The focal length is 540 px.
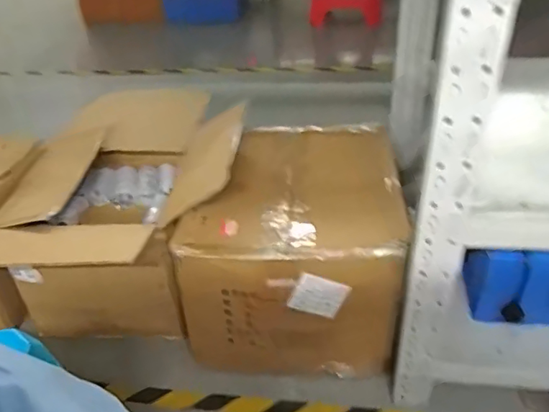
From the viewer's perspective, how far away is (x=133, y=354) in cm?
134.1

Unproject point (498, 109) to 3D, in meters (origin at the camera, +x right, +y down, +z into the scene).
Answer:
(0.427, -0.185, 1.053)

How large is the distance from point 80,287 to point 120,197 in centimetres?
27.0

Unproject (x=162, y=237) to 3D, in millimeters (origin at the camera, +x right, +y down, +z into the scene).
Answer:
(-247, 69, 1172)

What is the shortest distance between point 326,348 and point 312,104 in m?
1.371

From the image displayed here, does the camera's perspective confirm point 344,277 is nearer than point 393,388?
Yes

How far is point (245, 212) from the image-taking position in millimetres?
1200

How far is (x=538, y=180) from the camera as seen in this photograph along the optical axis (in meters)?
0.920

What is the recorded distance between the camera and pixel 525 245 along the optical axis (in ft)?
2.903

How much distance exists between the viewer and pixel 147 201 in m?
1.430

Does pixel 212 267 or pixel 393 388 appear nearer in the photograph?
pixel 212 267

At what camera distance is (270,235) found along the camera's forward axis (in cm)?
113.1

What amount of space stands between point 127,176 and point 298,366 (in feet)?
2.324

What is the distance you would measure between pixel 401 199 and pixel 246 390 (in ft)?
1.902

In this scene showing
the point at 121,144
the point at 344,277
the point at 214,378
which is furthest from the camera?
the point at 121,144

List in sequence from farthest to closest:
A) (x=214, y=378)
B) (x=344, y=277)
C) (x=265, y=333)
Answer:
(x=214, y=378) > (x=265, y=333) > (x=344, y=277)

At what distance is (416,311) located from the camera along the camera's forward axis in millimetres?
1024

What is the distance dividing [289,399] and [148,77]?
6.605 ft

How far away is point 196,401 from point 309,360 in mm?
277

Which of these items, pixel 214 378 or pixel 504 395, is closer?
pixel 504 395

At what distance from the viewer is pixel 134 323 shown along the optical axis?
1.348 metres

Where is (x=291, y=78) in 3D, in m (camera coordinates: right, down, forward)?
(0.083, -0.620, 2.626)

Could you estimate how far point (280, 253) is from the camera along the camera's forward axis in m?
1.055
